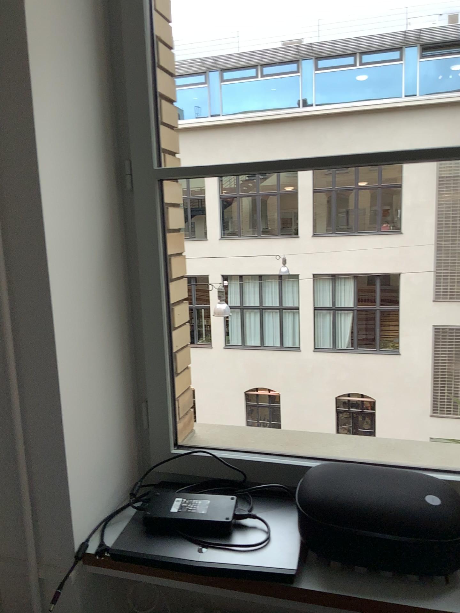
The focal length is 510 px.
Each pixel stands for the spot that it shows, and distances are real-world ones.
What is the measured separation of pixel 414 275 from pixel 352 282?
0.33 meters

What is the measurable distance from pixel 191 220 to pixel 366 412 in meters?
2.21

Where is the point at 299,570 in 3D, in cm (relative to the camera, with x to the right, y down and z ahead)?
(15, 56, 106)

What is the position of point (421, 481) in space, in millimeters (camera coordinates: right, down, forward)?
(392, 369, 1035)

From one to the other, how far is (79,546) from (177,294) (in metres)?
0.73

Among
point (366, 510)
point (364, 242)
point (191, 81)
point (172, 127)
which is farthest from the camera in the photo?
point (191, 81)

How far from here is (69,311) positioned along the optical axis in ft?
3.46

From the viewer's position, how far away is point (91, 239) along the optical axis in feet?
3.70

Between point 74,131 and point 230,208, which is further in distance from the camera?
point 230,208

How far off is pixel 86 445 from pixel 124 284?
0.39 metres

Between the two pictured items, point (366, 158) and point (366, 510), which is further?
point (366, 158)

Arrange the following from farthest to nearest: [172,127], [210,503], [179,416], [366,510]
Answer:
1. [179,416]
2. [172,127]
3. [210,503]
4. [366,510]

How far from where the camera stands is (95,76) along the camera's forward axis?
114 centimetres

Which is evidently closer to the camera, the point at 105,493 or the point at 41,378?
the point at 41,378

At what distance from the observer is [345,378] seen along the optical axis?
261 centimetres

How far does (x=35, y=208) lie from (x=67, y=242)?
99 millimetres

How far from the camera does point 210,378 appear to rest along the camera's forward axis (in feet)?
8.84

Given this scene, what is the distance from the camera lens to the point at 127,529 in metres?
1.12

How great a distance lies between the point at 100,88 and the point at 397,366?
1937mm

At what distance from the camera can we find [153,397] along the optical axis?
129 centimetres

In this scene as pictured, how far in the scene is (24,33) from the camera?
3.02 feet

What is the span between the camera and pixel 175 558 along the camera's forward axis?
3.36 feet

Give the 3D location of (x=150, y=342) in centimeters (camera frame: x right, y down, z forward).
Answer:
(-19, 11, 127)
